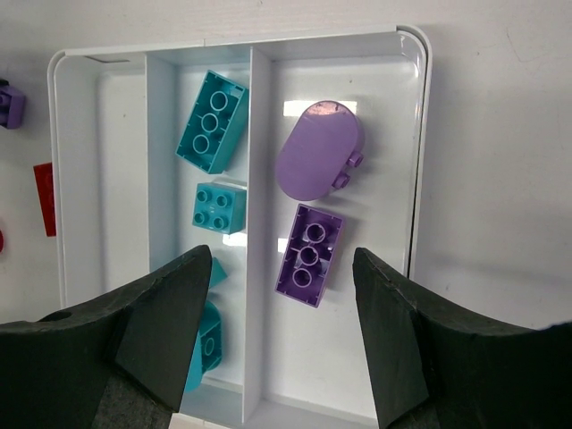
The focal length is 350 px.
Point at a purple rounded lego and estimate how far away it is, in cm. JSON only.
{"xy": [318, 154], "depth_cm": 21.1}
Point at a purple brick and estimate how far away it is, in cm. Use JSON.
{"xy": [316, 228], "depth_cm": 23.5}
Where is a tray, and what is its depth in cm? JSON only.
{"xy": [292, 370], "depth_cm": 27.1}
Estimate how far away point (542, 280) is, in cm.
21.4
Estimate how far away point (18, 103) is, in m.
0.320
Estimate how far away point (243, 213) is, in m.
0.260
